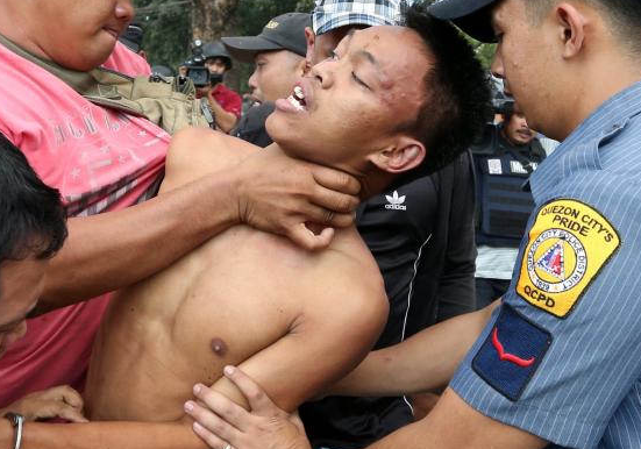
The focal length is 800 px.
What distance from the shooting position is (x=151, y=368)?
1.80 m

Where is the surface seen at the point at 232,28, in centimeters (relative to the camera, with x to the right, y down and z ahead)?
(-114, -252, 1017)

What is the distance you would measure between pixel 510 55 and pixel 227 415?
3.23 feet

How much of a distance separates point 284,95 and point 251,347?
2304 millimetres

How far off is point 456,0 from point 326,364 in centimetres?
87

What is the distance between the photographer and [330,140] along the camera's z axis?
1.94 metres

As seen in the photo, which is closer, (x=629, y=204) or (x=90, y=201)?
(x=629, y=204)

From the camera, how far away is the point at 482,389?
1.47 metres

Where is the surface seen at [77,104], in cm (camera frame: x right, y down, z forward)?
(-58, -29, 185)

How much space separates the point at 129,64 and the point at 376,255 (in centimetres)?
103

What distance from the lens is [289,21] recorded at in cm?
390

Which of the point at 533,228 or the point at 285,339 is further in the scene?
the point at 285,339

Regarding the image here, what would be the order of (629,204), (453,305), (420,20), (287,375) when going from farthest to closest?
1. (453,305)
2. (420,20)
3. (287,375)
4. (629,204)

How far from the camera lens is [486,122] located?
2215 millimetres

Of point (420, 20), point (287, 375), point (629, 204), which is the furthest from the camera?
point (420, 20)

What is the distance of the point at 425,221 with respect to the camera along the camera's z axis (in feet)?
9.12

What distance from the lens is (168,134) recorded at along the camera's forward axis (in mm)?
2053

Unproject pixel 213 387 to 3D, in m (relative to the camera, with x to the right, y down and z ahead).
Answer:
(-0.24, 0.36, 1.75)

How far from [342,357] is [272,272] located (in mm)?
247

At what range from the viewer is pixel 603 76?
1.67 meters

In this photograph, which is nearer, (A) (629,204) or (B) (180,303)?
(A) (629,204)

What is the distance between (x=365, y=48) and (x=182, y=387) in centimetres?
93

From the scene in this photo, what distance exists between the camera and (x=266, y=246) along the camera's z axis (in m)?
1.88
